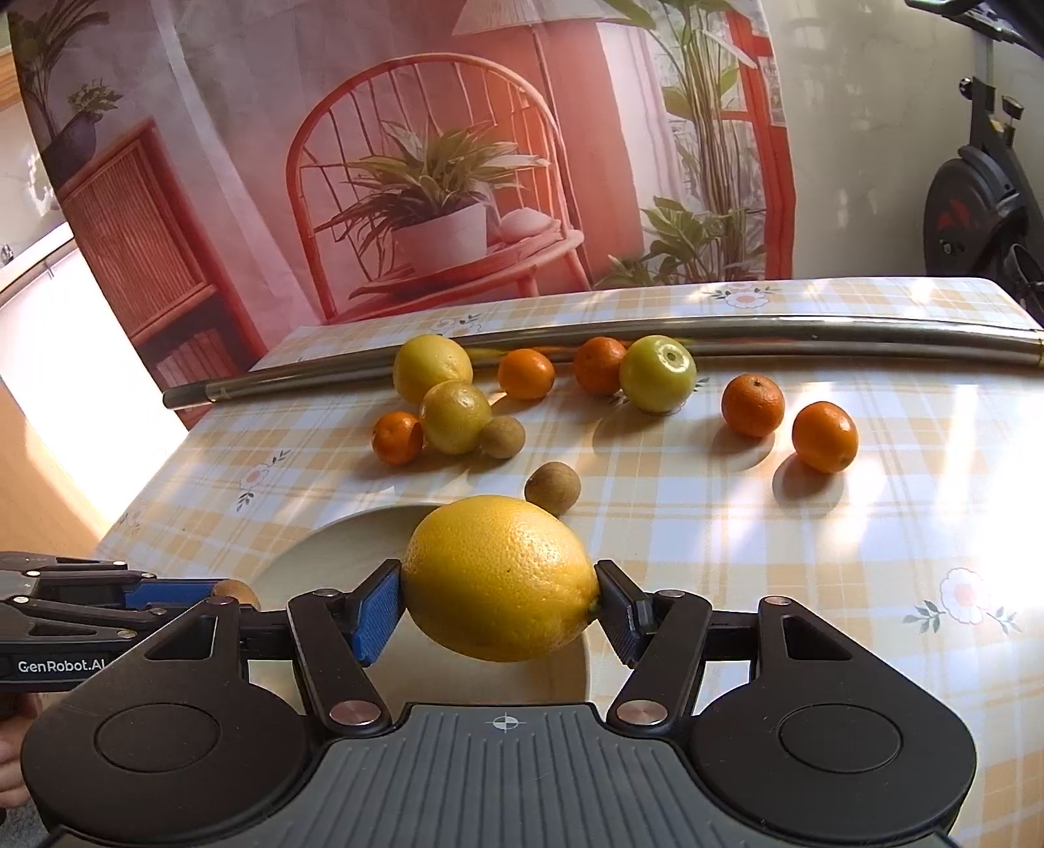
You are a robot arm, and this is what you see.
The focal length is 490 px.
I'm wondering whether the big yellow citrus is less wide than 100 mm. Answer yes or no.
Yes
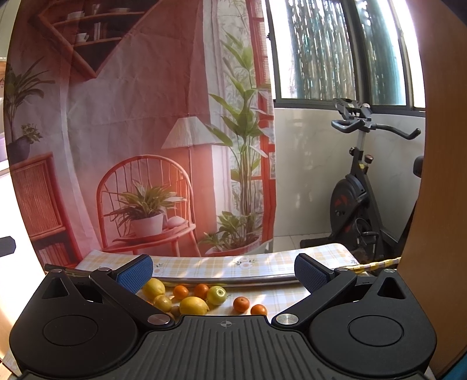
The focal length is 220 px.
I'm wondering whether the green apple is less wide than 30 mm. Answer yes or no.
No
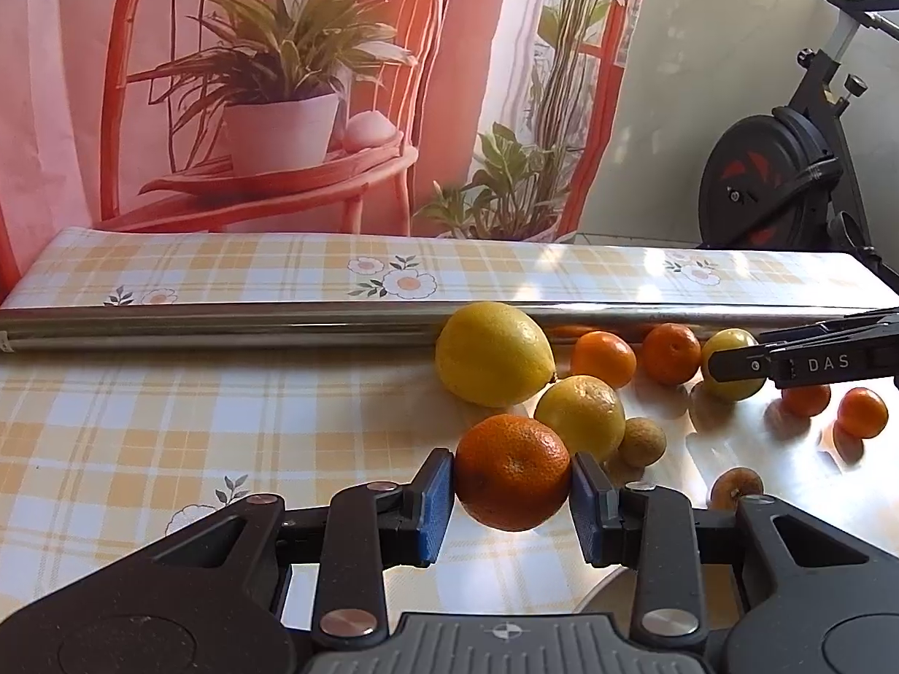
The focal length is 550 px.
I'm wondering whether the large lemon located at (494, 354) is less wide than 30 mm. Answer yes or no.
No
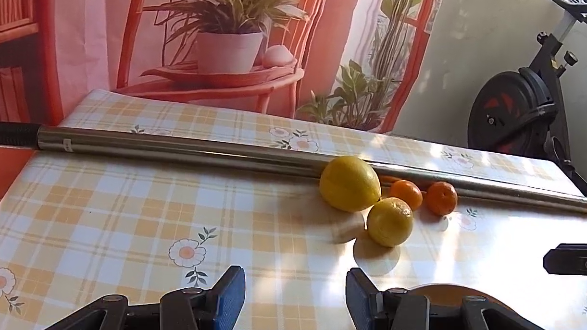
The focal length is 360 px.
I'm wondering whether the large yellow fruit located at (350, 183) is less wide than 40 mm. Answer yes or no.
No
